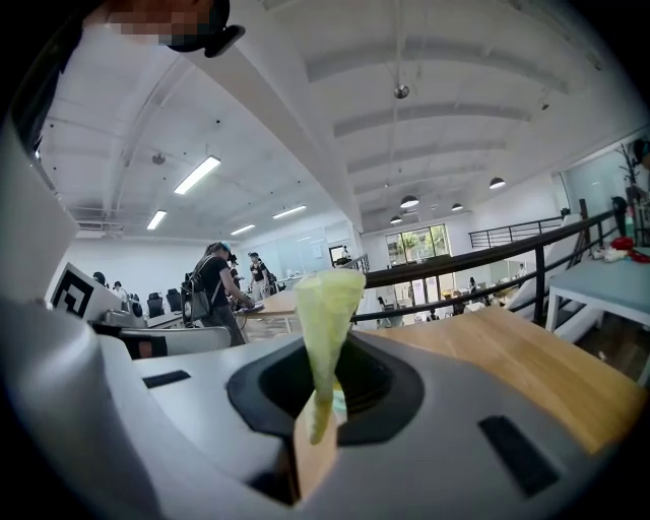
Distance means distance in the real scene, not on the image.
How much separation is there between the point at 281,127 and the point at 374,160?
345.1cm

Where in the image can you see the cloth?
[327, 310]

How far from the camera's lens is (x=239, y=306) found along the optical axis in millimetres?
1456

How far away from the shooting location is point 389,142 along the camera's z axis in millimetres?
2952

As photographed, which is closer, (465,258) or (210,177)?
(465,258)

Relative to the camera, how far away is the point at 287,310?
1.258 meters

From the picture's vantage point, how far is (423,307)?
2.410 feet

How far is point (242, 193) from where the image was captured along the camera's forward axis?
398.1 centimetres

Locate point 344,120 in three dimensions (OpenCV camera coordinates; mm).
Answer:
(289, -2628, 2387)

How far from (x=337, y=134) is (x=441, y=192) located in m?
4.899

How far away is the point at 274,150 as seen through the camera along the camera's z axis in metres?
2.839

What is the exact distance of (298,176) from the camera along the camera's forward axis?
12.786 feet

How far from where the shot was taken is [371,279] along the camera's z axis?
0.778 metres

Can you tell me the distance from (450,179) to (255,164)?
242.42 inches

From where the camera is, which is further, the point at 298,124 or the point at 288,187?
the point at 288,187

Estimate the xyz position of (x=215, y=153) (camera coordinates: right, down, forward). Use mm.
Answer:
(-2298, -2050, 2310)

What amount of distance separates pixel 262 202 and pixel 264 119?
4453mm

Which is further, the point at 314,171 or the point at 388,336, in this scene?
the point at 314,171
